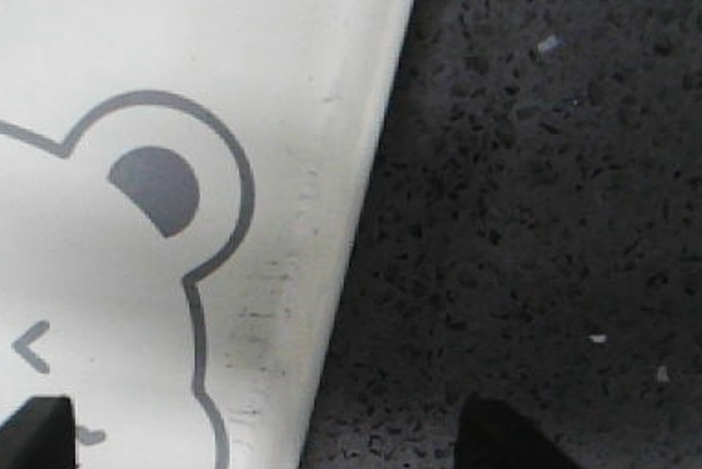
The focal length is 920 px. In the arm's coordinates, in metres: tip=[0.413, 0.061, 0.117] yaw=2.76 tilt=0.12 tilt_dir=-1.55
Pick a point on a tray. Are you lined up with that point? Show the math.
Tray: pixel (35, 100)
Going straight down, the gripper lands at: (279, 340)
Gap right in the picture ≈ -0.042 m
Gap up in the picture ≈ 0.041 m
Picture right, in the arm's axes = (cos(yaw), sin(yaw)) = (cos(2.76), sin(2.76)) = (-0.928, 0.372)
Picture up, in the arm's axes = (-sin(yaw), cos(yaw)) = (-0.372, -0.928)
Move = gap right × picture right + gap up × picture up = -0.042 × (-0.928, 0.372) + 0.041 × (-0.372, -0.928) = (0.024, -0.054) m
Target = tip + move = (0.413, 0.061) + (0.024, -0.054) = (0.437, 0.007) m
Length of the move = √(0.024² + (-0.054)²) = 0.059 m
Lined up (within 0.02 m)? 0.059 ≥ 0.02, so no
